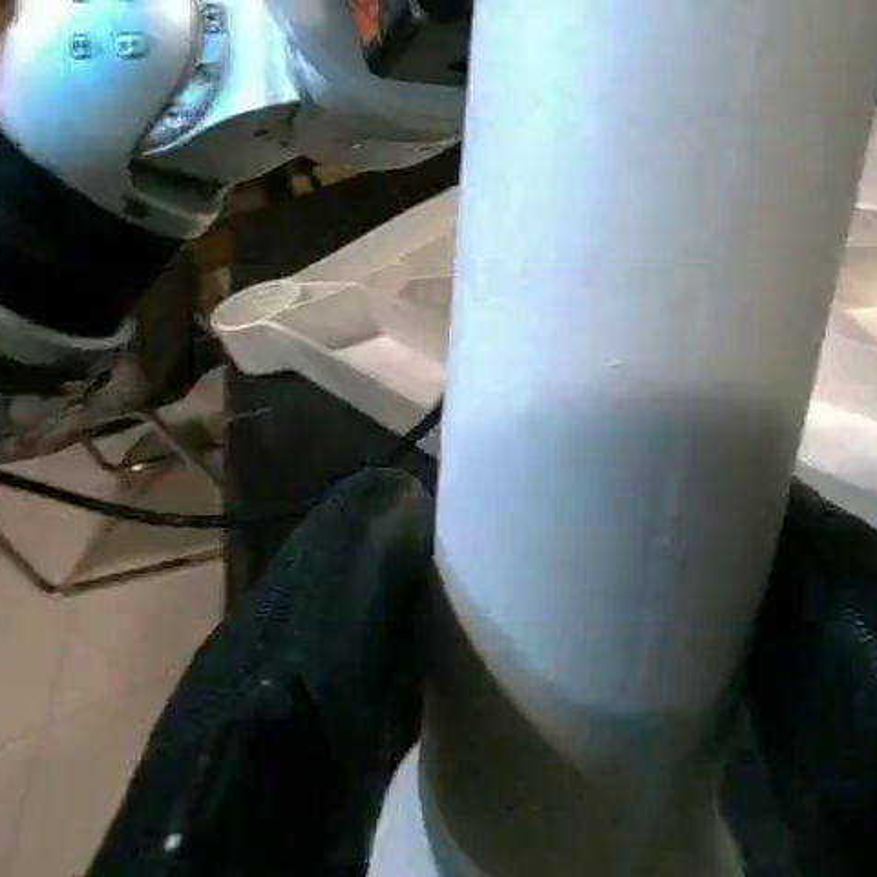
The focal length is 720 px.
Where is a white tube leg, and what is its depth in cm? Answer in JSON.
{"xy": [665, 150], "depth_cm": 5.8}
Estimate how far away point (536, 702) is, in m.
0.07
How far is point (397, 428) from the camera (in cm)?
33.8
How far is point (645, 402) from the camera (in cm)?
6.4
